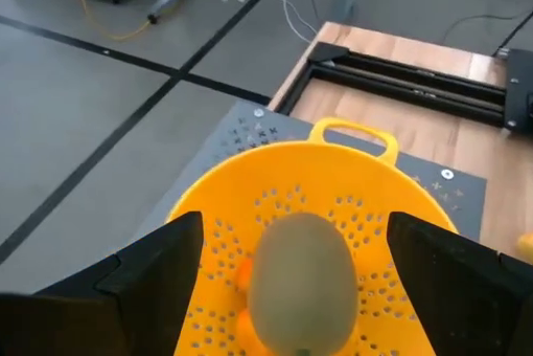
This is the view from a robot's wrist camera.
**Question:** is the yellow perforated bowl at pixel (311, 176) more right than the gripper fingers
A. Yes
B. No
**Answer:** A

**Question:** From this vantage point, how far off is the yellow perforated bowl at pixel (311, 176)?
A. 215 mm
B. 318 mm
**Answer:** A

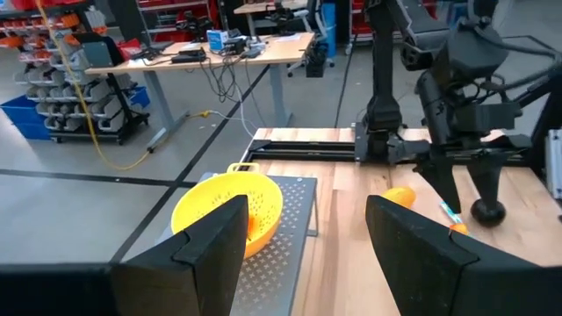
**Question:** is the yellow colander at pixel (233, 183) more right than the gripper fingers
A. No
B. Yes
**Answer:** A

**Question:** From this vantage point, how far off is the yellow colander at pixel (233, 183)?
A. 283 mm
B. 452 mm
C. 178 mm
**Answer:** B

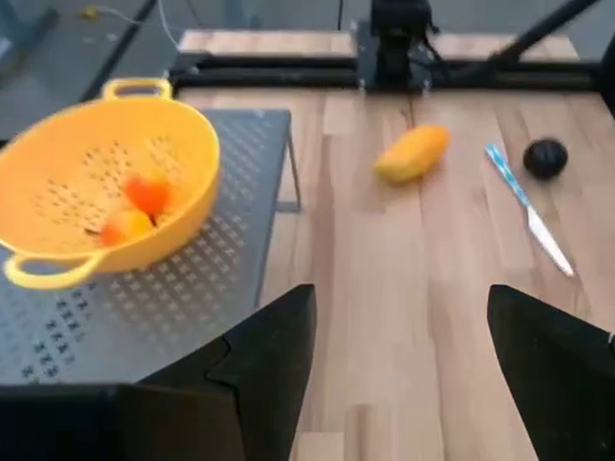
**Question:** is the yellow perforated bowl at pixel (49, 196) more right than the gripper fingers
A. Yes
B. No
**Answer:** B

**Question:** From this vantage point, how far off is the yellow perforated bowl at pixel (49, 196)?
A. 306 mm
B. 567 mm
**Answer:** A

